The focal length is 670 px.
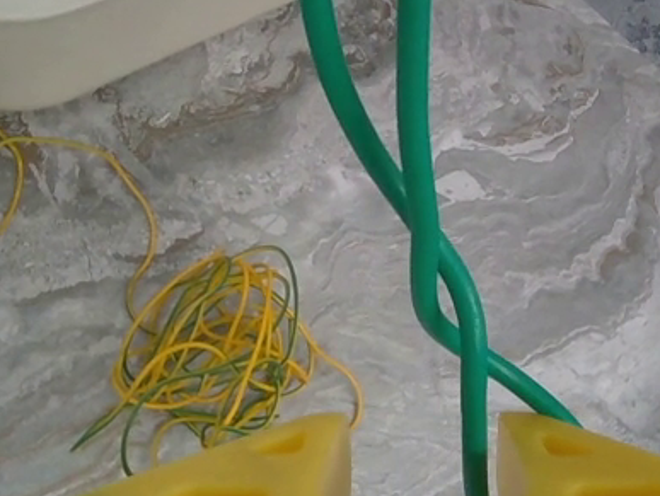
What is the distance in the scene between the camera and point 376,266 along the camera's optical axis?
0.337 metres

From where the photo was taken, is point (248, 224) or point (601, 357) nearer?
point (248, 224)

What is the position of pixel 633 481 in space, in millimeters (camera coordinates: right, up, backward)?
(32, -25, -69)

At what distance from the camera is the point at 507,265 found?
0.360 meters

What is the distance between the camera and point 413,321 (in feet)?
1.082

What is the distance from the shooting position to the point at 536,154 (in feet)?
1.319

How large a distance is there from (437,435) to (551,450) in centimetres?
24.1

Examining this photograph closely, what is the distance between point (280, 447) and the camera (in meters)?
0.083

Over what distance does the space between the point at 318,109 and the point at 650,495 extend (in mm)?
320

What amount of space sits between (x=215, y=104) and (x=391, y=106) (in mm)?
100

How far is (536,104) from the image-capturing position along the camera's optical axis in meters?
0.420

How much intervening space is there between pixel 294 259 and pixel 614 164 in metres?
0.231

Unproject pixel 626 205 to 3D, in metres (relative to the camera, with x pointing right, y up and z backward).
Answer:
(0.189, 0.027, -0.406)

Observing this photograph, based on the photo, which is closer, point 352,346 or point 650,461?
point 650,461

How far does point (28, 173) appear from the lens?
309 millimetres

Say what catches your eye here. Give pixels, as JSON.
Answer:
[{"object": "smooth twisted green cable", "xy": [416, 45]}]

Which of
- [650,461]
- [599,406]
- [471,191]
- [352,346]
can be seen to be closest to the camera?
[650,461]

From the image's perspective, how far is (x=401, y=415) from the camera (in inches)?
12.14
